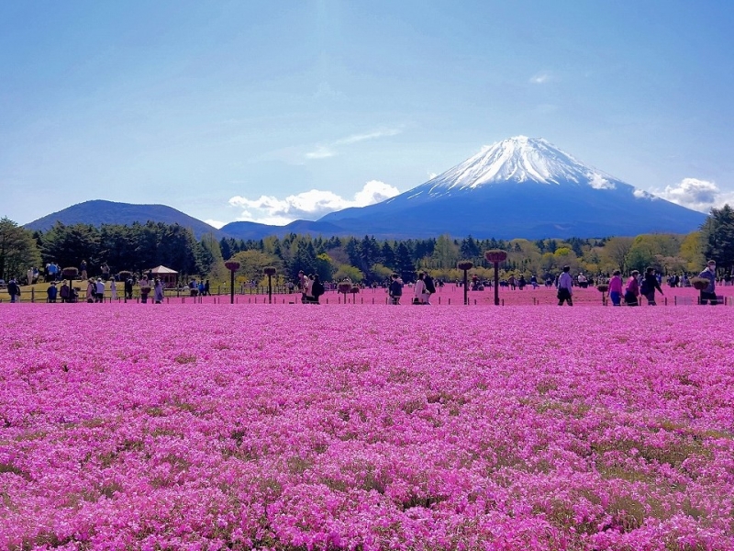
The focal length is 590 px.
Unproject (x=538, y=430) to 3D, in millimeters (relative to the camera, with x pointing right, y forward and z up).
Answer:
(2115, 7316, -1911)

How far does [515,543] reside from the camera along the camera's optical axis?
169 inches

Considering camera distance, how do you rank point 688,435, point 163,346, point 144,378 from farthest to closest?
point 163,346 > point 144,378 > point 688,435

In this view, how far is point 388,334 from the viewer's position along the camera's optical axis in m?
15.2

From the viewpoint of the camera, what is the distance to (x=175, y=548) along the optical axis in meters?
4.30

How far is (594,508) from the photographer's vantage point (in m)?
4.92

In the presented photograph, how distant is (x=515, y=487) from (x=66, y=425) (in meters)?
5.98

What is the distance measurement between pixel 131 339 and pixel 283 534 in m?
11.4

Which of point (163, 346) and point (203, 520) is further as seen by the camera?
point (163, 346)

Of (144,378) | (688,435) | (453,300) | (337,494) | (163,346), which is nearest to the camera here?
(337,494)

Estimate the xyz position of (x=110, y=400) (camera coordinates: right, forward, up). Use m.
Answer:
(-3.91, 9.02, -1.91)

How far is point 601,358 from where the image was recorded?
464 inches

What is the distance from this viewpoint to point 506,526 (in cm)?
456

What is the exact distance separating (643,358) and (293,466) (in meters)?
8.35

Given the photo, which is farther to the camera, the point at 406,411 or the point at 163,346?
the point at 163,346

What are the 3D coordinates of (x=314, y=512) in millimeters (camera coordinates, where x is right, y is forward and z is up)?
(-426, 4777, -1914)

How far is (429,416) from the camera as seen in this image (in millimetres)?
8148

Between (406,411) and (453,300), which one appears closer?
(406,411)

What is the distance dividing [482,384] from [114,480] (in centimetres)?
619

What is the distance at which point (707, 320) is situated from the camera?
56.6 feet

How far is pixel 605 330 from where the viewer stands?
611 inches

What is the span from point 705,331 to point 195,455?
13259 mm

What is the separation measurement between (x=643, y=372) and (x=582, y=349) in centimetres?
230
